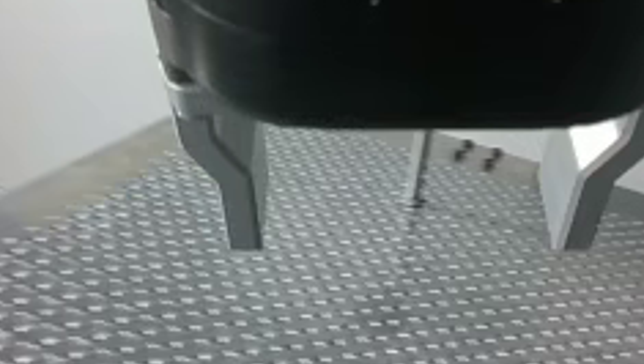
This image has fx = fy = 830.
What's the distance between the spot at (x=80, y=80) and the spot at (x=157, y=318)?
A. 70 cm
B. 121 cm
C. 23 cm
D. 40 cm
-> B
How far apart, point to point, are the spot at (x=442, y=192) and the spot at (x=78, y=75)?
A. 71 cm
B. 111 cm
-> B
what depth is the spot at (x=80, y=80) at
A. 68 cm
B. 106 cm
C. 254 cm
D. 164 cm
-> D
What distance separates the spot at (x=157, y=318) from the camera?
A. 52 cm
B. 27 cm
-> A
The spot at (x=78, y=75) closer than 100 cm to the lens?
A. Yes
B. No
-> B
What distance separates the spot at (x=217, y=209) from the camera?
A. 43 cm
B. 97 cm
C. 145 cm
D. 64 cm
-> D
Next, the distance between the spot at (x=217, y=209) and the spot at (x=423, y=250).
A. 29 cm
B. 16 cm
C. 51 cm
D. 9 cm
-> B
